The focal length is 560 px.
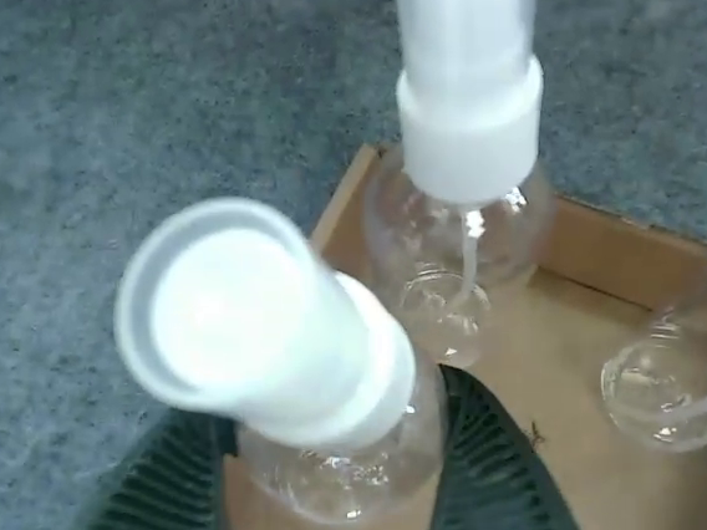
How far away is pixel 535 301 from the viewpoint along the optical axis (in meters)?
0.194

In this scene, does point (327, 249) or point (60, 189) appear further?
point (60, 189)

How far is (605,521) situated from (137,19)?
281mm

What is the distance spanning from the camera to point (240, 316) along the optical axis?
60 mm

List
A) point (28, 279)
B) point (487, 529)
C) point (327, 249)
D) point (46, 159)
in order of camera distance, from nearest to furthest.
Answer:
1. point (487, 529)
2. point (327, 249)
3. point (28, 279)
4. point (46, 159)

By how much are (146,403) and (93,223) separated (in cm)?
7.9

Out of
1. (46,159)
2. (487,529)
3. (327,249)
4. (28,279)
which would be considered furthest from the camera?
(46,159)

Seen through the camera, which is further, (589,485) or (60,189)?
(60,189)

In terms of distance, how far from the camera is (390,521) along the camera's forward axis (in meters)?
0.172

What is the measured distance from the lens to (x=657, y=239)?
160 mm

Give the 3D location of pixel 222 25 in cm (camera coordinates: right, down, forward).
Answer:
(-6.0, -11.0, 26.1)

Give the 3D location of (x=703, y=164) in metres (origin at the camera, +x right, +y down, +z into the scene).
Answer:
(0.130, -0.037, 0.209)

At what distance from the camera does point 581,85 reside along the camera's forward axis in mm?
228

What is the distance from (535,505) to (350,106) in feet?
0.608

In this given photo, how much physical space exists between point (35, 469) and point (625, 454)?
193 millimetres

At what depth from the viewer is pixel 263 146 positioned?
23.3cm

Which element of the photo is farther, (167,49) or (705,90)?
(167,49)

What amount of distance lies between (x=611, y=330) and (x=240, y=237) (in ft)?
0.532

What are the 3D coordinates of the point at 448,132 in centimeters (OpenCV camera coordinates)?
(1.4, -2.0, 8.6)

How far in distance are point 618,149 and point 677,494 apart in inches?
4.83

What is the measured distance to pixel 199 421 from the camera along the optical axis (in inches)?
3.93

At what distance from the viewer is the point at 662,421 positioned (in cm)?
17.5

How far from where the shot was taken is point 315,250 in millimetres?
167
